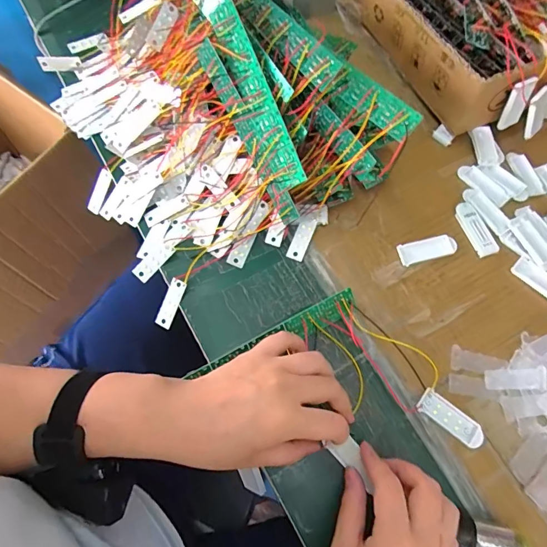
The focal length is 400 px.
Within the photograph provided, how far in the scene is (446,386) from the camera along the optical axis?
13.59 inches

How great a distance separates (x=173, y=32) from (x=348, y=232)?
0.876 ft

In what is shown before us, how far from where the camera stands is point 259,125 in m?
0.351

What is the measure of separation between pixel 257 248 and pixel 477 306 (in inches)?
8.48

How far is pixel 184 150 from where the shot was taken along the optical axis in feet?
1.256

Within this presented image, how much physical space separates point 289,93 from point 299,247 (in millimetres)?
139

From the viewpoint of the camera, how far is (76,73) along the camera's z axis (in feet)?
1.525

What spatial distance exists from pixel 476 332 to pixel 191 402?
261 mm

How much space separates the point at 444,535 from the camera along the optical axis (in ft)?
0.859

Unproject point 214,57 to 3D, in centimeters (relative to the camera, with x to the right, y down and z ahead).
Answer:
(-5.3, -19.4, 35.7)

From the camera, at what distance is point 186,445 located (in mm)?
268

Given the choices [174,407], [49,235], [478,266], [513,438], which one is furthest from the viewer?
[49,235]

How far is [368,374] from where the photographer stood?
0.350 meters

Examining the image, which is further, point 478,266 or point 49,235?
point 49,235

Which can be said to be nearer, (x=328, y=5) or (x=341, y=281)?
(x=341, y=281)

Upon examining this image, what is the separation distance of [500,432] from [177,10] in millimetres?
495

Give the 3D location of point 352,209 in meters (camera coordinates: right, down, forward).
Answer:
(0.080, -0.064, 0.400)

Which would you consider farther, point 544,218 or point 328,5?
point 328,5

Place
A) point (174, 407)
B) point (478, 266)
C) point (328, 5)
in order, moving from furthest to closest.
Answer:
1. point (328, 5)
2. point (478, 266)
3. point (174, 407)

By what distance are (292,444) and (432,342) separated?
15.6 centimetres

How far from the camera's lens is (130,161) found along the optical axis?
41.4 cm

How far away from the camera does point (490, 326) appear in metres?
0.365

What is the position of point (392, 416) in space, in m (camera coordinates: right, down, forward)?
(0.102, 0.122, 0.338)
